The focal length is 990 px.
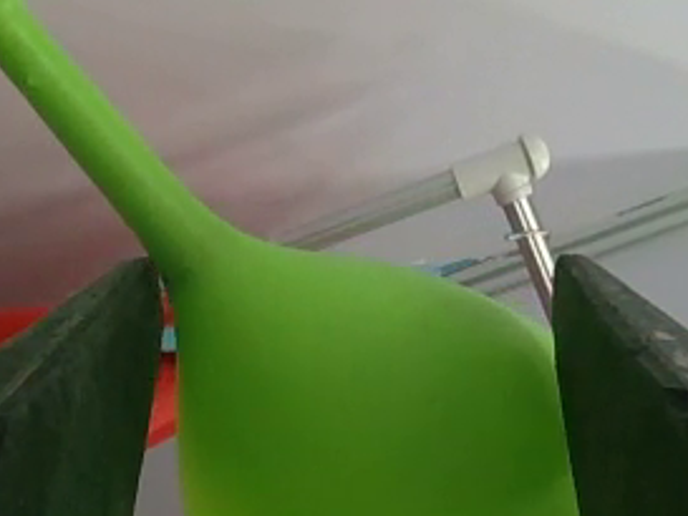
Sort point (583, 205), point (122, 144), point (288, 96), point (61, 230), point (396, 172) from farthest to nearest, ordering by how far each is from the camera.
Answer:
point (583, 205) > point (396, 172) > point (61, 230) > point (288, 96) > point (122, 144)

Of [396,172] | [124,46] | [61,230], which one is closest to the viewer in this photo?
[124,46]

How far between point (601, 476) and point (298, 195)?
0.674 metres

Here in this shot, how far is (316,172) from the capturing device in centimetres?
76.0

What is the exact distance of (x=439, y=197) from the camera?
25.35 inches

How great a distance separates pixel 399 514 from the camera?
0.135 metres

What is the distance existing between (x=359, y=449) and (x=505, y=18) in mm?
564

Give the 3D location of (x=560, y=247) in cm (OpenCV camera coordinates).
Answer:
(22.6, -1.2, 102.9)

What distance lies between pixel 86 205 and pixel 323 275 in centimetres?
59.7

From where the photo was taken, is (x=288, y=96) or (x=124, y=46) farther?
(x=288, y=96)

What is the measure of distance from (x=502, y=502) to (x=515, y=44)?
0.590 m

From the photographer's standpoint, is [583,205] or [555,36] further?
[583,205]

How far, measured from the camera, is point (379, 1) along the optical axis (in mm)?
604

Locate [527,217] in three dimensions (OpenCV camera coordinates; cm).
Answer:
(12.0, -2.7, 64.0)

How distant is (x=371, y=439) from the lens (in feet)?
0.447

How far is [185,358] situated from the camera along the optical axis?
0.467ft

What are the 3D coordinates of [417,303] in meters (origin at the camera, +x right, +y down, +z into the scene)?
(0.011, 0.006, 0.144)

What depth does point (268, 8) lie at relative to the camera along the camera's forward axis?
0.584 m

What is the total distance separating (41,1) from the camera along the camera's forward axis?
53.0 centimetres

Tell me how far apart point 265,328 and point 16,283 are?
68.2 cm

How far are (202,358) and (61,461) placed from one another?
39 mm

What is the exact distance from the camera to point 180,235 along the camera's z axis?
0.134 meters

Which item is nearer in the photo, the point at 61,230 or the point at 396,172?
the point at 61,230
